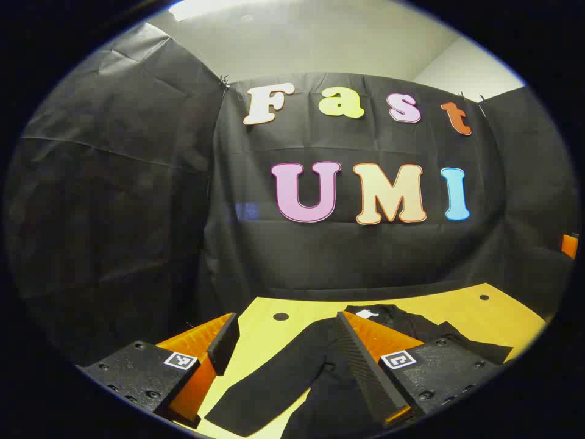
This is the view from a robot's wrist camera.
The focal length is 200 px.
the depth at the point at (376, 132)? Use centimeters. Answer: 75.7 cm
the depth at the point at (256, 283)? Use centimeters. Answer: 84.1 cm
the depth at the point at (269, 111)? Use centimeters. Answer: 87.5 cm
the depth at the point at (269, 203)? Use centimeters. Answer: 84.7 cm
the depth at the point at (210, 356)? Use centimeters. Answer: 6.9 cm
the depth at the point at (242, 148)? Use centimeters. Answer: 89.0 cm
